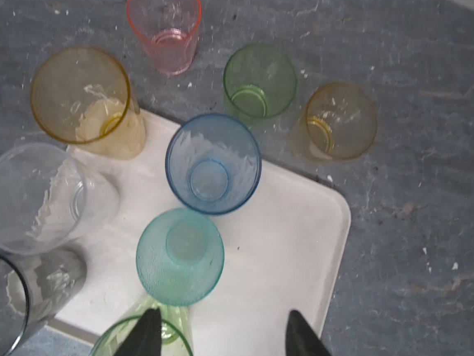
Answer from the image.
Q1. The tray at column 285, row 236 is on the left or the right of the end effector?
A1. Right!

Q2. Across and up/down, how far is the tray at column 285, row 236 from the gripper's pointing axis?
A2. Right by 7.8 centimeters and down by 16.1 centimeters

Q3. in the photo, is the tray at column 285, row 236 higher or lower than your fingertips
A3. Higher

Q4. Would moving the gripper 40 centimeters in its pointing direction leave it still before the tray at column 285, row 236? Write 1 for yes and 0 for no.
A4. 0

